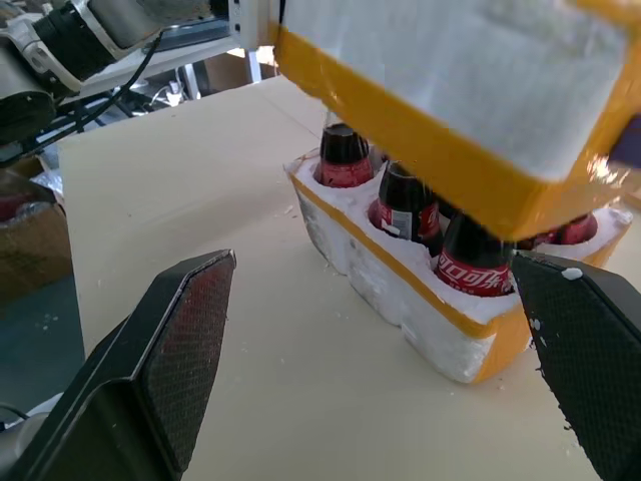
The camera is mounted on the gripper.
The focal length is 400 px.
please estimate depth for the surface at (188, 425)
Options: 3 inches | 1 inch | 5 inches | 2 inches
3 inches

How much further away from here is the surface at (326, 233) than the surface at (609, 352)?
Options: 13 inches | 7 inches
13 inches

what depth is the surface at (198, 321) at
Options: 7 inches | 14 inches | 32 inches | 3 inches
3 inches

